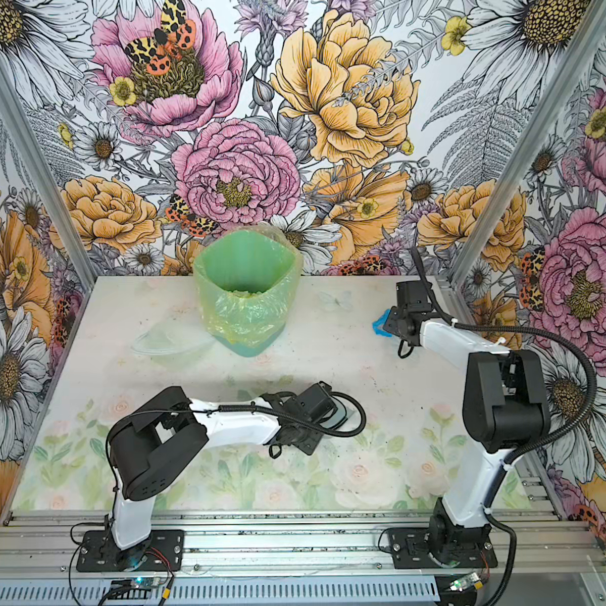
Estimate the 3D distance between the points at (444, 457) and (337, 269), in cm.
63.6
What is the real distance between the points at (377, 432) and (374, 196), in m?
0.62
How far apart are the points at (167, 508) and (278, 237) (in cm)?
66.3
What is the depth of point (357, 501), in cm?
81.6
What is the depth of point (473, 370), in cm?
55.0
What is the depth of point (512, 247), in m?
1.02
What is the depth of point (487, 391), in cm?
53.0
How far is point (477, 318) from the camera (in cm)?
118.8
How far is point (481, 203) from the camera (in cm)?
107.5
